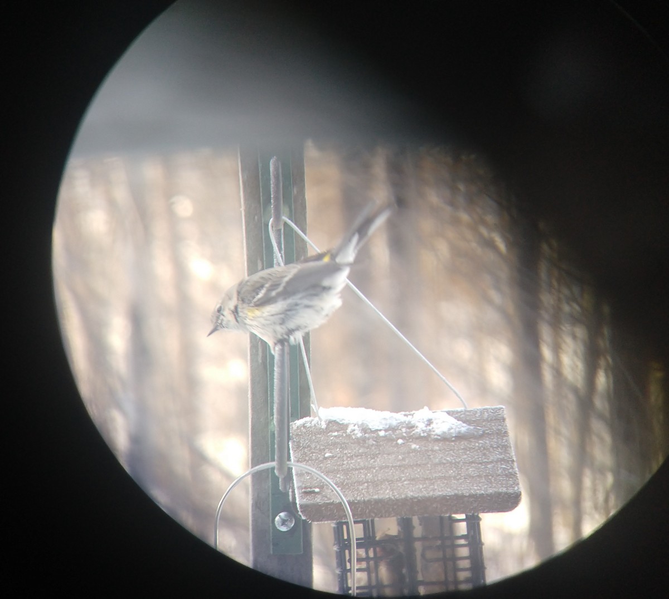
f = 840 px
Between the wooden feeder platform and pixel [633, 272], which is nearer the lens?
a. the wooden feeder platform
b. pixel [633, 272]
a.
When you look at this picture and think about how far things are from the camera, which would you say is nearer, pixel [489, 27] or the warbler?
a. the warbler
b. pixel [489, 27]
a.
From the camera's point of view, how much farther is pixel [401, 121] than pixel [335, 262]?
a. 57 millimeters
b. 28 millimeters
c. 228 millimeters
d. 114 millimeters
c.
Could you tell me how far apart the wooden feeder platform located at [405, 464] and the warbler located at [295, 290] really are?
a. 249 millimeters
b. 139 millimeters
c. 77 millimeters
b.
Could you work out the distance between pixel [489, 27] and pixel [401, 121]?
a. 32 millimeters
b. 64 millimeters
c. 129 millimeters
c.
